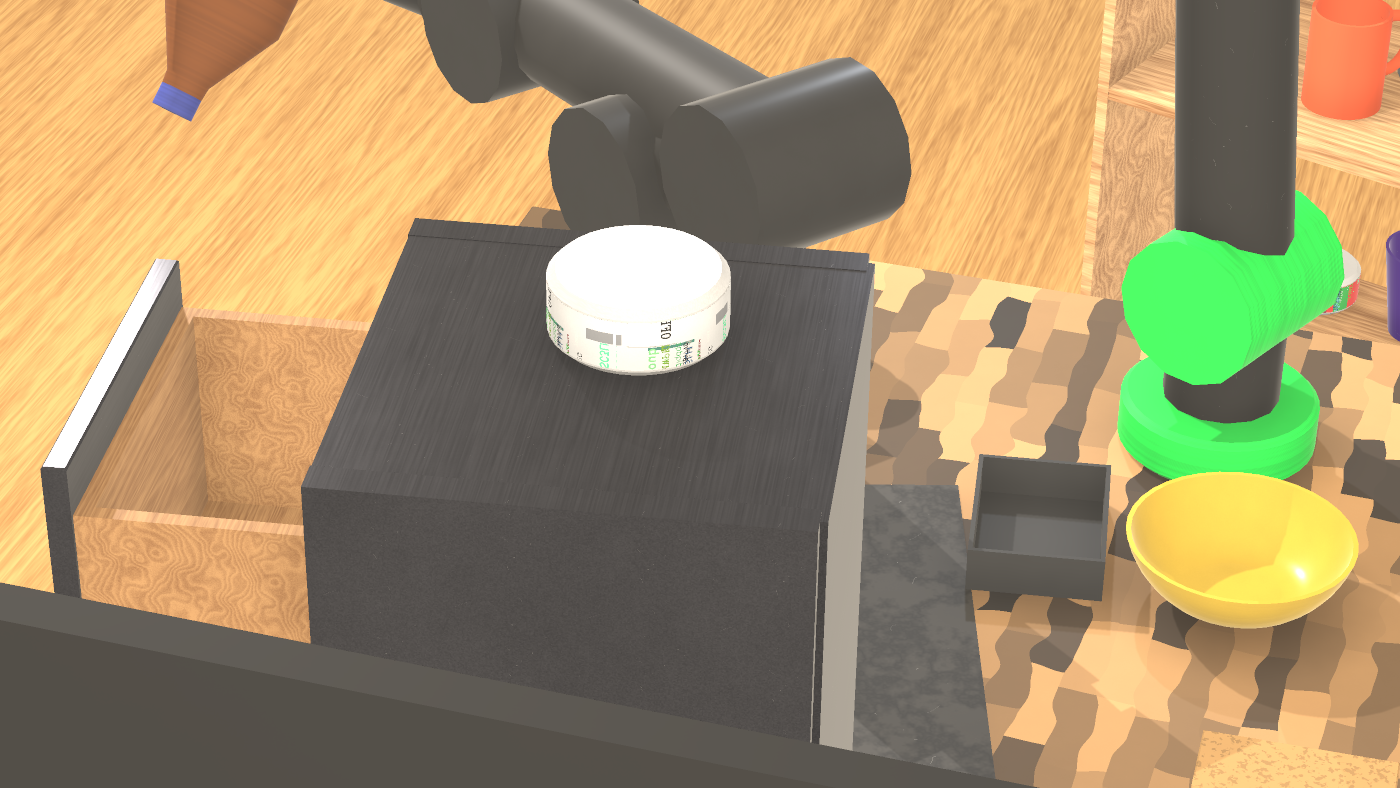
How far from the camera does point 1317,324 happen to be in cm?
306.4

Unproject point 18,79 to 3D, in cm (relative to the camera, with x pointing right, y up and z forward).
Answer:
(-83.8, 38.7, 406.5)

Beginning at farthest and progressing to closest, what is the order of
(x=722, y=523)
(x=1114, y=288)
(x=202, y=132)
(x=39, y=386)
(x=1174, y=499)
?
1. (x=202, y=132)
2. (x=39, y=386)
3. (x=1114, y=288)
4. (x=1174, y=499)
5. (x=722, y=523)

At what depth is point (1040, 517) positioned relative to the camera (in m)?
1.994

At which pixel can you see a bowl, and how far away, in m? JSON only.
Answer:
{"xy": [1241, 547], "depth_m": 1.963}

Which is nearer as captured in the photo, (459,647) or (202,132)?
(459,647)

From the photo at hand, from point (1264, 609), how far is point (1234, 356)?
18.1cm

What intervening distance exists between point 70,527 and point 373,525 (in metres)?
0.152

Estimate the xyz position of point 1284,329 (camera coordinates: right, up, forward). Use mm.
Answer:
(351, 39, 1989)

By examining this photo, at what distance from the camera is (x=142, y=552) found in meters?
1.490

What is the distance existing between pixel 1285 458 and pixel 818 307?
0.560m

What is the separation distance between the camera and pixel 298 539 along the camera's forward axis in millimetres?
1475

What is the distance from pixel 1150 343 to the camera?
2.011m

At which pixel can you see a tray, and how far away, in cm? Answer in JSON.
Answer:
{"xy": [1039, 527], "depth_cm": 198.5}

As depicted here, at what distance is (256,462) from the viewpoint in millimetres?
1673

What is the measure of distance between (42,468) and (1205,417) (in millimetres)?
821

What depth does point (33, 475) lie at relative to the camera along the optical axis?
333.3 centimetres

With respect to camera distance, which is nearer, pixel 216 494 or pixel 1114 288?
pixel 216 494

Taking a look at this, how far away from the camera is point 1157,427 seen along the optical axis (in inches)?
79.69
